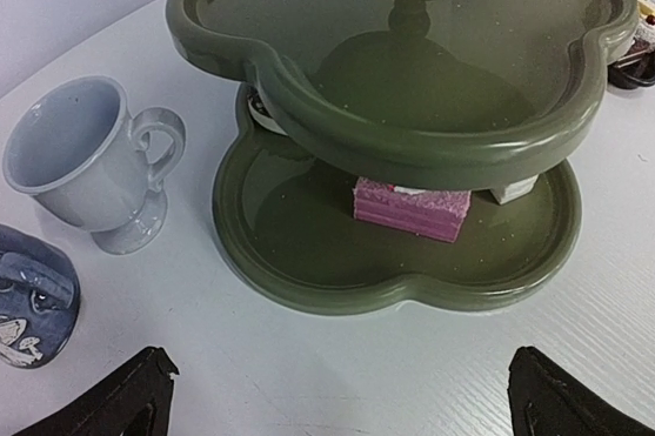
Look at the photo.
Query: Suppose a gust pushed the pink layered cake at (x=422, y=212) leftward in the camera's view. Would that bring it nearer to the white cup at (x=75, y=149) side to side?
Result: Yes.
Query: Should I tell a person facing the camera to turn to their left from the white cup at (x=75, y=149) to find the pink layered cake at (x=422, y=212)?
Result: Yes.
